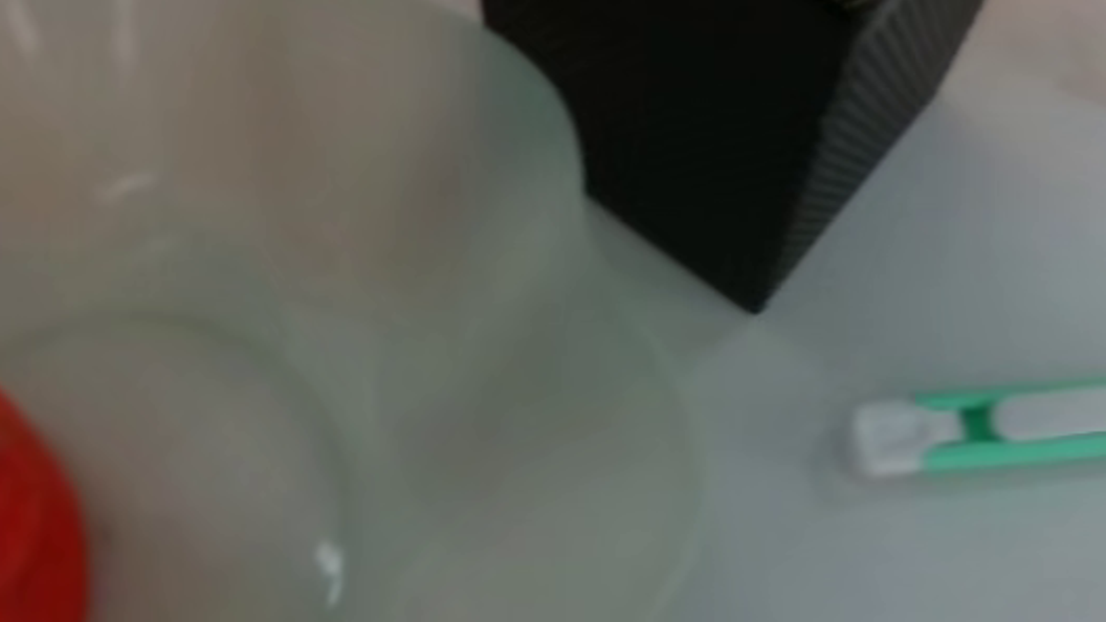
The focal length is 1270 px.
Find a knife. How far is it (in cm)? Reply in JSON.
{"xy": [1088, 415], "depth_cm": 25.2}
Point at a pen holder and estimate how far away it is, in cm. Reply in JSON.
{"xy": [755, 9], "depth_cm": 18.5}
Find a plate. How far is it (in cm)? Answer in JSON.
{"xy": [399, 241], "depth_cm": 25.1}
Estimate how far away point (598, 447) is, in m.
0.221
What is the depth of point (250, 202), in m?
0.261
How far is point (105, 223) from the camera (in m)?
0.263
